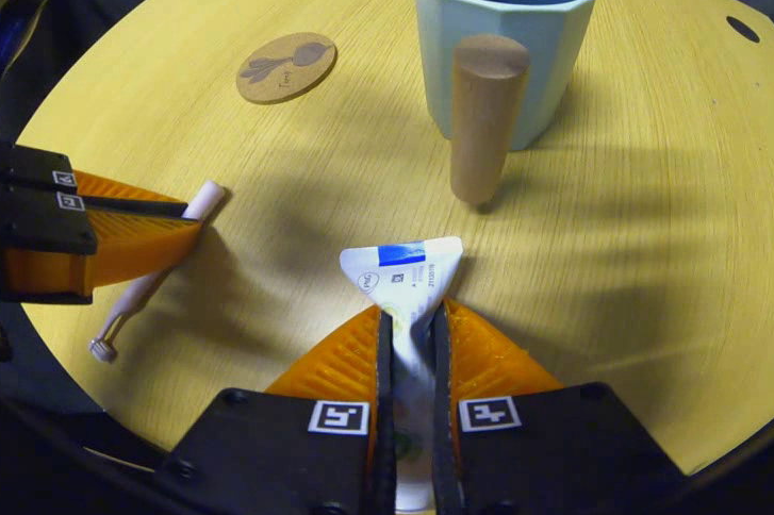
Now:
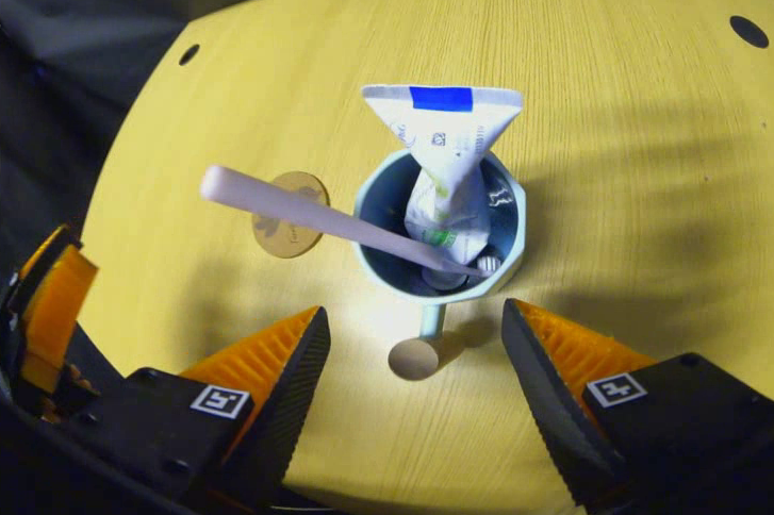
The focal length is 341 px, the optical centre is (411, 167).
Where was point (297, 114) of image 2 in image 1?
[312, 5]
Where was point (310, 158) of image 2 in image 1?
[318, 30]
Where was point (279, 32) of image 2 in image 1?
out of view
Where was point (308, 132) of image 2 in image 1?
[320, 16]
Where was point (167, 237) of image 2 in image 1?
[122, 107]
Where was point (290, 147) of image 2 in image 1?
[297, 25]
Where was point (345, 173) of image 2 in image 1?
[352, 43]
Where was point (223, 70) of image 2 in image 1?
out of view
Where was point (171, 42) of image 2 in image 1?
out of view
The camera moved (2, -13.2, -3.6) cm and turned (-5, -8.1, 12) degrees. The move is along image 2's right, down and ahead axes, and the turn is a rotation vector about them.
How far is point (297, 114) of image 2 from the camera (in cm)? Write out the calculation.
Same point in image 1: (312, 5)
Lens distortion: too large to triangulate
Depth ≈ 33.7 cm
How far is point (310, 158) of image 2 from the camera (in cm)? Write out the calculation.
Same point in image 1: (318, 30)
Lens distortion: too large to triangulate
Depth ≈ 30.6 cm
